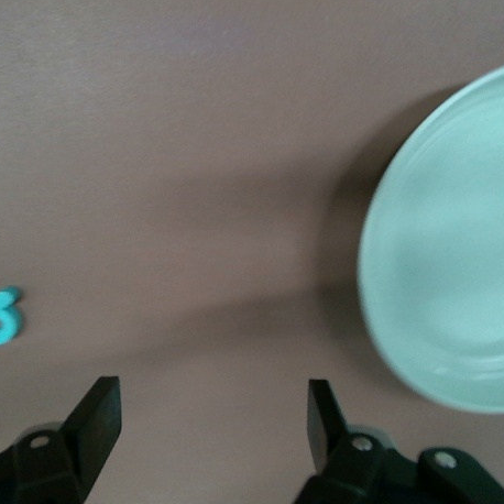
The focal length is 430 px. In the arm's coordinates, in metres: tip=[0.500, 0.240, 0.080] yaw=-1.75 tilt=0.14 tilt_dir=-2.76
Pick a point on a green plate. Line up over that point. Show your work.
Green plate: at (462, 295)
Where the gripper would land: (213, 310)
Gap right in the image ≈ 0.148 m
Gap up in the image ≈ 0.004 m
Image right, in the arm's axes = (cos(yaw), sin(yaw)) = (cos(-1.75), sin(-1.75)) = (-0.178, -0.984)
Image up, in the arm's axes = (-sin(yaw), cos(yaw)) = (0.984, -0.178)
Move = gap right × image right + gap up × image up = 0.148 × (-0.178, -0.984) + 0.004 × (0.984, -0.178) = (-0.022, -0.146) m
New position = tip + move = (0.500, 0.240) + (-0.022, -0.146) = (0.478, 0.094) m
Length of the move = √((-0.022)² + (-0.146)²) = 0.148 m
Lined up already (within 0.02 m)? 0.148 ≥ 0.02, so no
